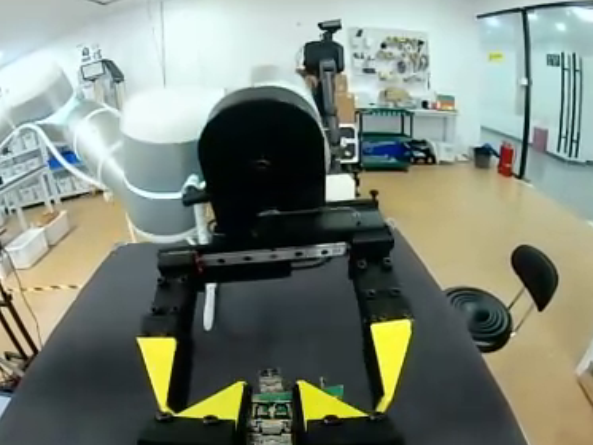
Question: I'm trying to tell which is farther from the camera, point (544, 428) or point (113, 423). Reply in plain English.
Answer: It would be point (544, 428).

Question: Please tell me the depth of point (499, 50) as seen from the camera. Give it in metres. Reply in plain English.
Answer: Approximately 3.39 metres.

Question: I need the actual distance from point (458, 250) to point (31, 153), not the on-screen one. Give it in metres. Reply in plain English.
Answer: About 5.46 metres apart.

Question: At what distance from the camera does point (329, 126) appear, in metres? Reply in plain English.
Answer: Its depth is about 2.35 metres.

